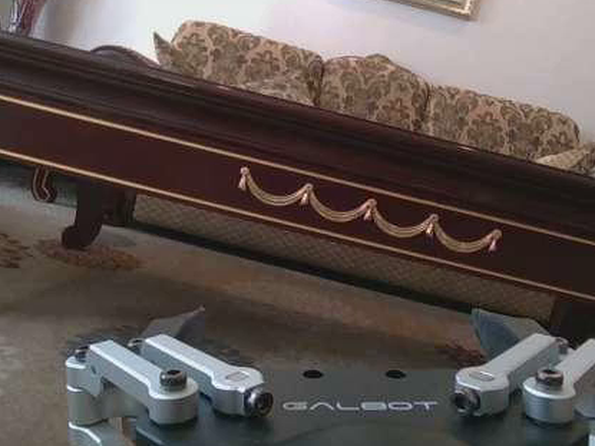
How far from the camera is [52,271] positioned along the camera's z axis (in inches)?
56.36

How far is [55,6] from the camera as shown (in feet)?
9.788

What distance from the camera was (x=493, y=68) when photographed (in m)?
2.919

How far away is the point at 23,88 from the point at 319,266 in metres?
1.372

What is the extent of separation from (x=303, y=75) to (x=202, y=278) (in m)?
1.318

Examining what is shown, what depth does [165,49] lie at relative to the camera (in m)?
2.246

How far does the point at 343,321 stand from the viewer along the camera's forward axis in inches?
63.94

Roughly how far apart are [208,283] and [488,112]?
1685mm

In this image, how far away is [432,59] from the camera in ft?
9.626

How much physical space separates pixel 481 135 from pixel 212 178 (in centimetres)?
198.1

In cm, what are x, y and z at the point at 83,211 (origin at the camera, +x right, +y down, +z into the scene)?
(-63.6, -3.6, 169.0)

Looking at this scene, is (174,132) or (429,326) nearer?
(174,132)

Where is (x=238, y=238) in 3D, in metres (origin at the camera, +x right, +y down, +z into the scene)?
(-0.219, 0.057, 2.123)

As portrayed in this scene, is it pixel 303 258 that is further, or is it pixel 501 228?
pixel 303 258

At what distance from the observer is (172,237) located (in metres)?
2.175

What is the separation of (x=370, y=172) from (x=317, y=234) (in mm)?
139

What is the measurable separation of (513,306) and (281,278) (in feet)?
2.827

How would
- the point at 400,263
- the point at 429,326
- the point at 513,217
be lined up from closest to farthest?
1. the point at 513,217
2. the point at 429,326
3. the point at 400,263

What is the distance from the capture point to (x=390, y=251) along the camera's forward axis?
96.3 centimetres

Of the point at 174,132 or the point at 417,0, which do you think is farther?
the point at 417,0

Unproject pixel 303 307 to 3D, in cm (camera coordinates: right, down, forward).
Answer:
(1.8, 24.9, 168.2)

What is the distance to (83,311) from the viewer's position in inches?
47.84

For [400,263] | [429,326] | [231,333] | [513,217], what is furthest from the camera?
[400,263]
